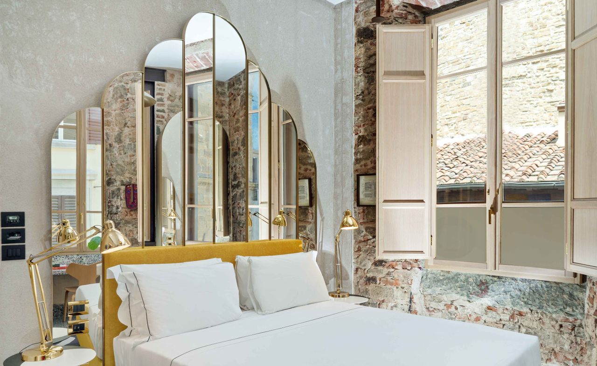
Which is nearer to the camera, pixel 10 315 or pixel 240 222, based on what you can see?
pixel 10 315

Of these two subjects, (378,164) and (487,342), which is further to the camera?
(378,164)

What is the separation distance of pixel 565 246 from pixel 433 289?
4.31 feet

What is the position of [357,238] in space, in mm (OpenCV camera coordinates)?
(600, 573, 4371)

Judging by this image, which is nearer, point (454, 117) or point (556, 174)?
point (556, 174)

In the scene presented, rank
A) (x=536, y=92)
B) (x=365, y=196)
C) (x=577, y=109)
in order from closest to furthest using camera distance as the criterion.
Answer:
(x=577, y=109) < (x=536, y=92) < (x=365, y=196)

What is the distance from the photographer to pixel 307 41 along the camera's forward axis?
4.21 metres

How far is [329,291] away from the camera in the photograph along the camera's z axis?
4.35 metres

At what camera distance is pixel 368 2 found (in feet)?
14.1

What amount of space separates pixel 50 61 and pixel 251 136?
1.54 metres

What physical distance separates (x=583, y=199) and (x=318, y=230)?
87.4 inches

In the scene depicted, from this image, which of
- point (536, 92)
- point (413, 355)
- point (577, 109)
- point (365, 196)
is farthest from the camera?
point (365, 196)

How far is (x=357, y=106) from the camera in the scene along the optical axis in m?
4.41

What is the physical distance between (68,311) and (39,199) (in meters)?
0.68

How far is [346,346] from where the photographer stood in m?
2.19

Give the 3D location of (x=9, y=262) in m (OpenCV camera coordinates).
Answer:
(-1.61, 0.44, 2.37)

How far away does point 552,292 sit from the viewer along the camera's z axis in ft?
11.0

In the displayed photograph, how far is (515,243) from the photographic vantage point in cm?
357

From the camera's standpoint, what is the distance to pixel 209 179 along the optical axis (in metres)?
3.26

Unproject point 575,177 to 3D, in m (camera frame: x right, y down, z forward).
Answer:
(1.92, -0.04, 2.96)

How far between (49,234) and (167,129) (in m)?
1.01

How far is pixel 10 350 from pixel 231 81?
231 cm

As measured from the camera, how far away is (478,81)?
387 cm
